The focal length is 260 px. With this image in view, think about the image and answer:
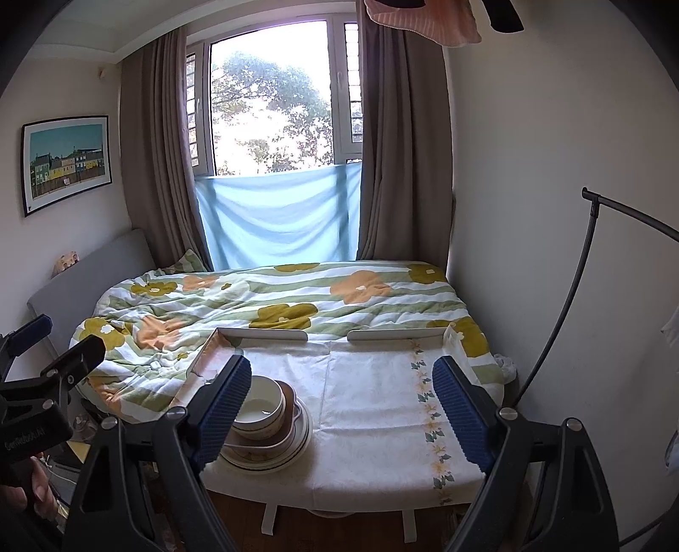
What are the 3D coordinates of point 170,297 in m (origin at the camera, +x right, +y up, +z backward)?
(-0.863, -0.040, -1.122)

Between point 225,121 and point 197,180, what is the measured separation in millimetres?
438

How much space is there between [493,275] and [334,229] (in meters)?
1.018

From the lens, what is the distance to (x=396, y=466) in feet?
1.106

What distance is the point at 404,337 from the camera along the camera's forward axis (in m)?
0.608

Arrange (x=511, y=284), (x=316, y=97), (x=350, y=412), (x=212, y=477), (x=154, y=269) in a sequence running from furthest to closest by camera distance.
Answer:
(x=154, y=269) > (x=316, y=97) > (x=511, y=284) > (x=350, y=412) > (x=212, y=477)

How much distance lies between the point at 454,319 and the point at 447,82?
1.302 m

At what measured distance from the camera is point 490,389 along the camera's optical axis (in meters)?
0.636

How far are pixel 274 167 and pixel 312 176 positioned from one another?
264mm

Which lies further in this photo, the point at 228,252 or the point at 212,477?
the point at 228,252

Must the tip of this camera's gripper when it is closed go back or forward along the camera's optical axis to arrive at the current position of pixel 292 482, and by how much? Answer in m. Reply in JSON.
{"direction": "forward", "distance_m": 0.188}

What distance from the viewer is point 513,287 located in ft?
2.664

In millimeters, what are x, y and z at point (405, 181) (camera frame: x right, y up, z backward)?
(356, 591, -1327)

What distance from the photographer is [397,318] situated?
99.7cm

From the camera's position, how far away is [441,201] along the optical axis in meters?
1.312

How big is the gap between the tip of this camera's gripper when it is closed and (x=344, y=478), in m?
0.320

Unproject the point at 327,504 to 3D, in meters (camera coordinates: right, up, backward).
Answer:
(-0.020, -0.329, -0.298)

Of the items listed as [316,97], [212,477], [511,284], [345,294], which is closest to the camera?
[212,477]

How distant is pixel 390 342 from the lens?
608 mm

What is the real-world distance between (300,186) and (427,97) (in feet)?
3.106

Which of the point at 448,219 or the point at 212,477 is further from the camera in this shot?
the point at 448,219

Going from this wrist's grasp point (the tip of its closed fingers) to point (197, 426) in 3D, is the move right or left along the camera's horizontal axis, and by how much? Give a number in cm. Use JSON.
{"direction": "left", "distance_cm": 4.8}

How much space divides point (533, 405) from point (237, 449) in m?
0.868

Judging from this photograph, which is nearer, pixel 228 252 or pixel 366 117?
pixel 366 117

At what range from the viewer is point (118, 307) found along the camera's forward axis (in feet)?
3.118

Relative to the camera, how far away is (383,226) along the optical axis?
143.1 cm

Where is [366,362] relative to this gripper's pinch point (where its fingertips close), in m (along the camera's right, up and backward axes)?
(0.056, -0.126, -0.435)
